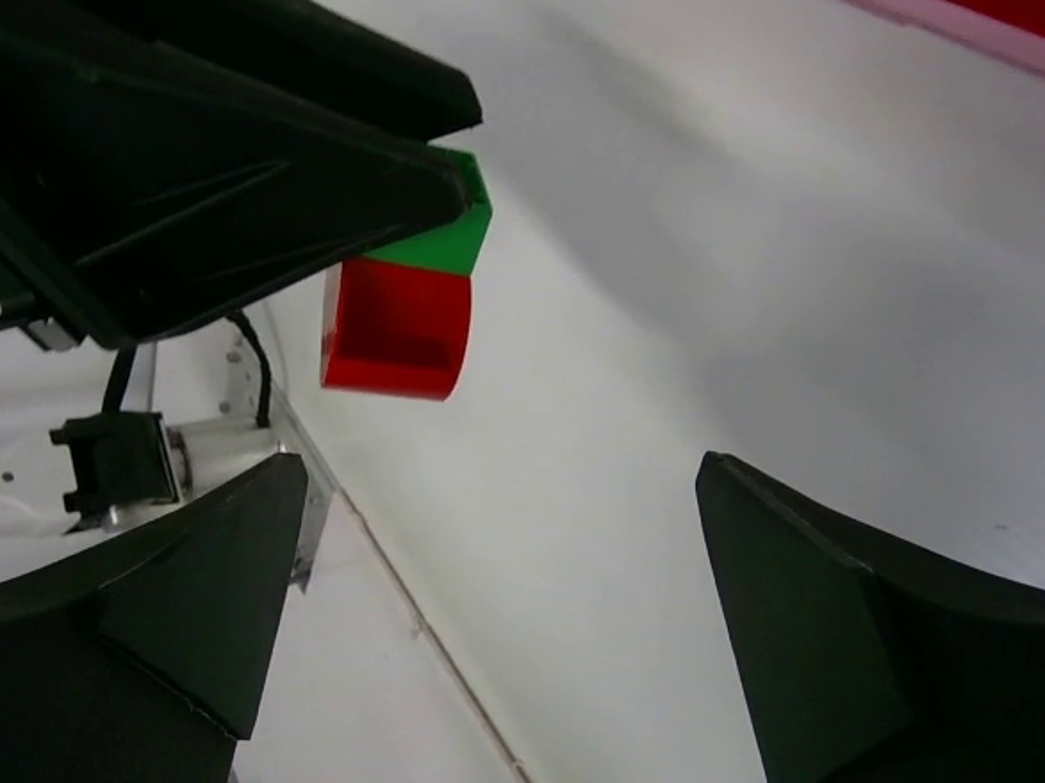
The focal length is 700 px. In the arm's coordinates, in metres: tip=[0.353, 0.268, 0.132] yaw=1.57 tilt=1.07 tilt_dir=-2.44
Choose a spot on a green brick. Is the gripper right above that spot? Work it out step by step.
Green brick: at (443, 248)
Where the gripper would land: (815, 391)
Gap right in the image ≈ -0.026 m
Gap up in the image ≈ 0.046 m
Image right, in the arm's axes = (cos(yaw), sin(yaw)) = (cos(1.57), sin(1.57)) = (0.001, 1.000)
Image up, in the arm's axes = (-sin(yaw), cos(yaw)) = (-1.000, 0.001)
Move = gap right × image right + gap up × image up = -0.026 × (0.001, 1.000) + 0.046 × (-1.000, 0.001) = (-0.046, -0.026) m
Goal = tip + move = (0.353, 0.268) + (-0.046, -0.026) = (0.307, 0.242) m
Distance to move = √((-0.046)² + (-0.026)²) = 0.053 m
Lined up (within 0.02 m)? 0.053 ≥ 0.02, so no
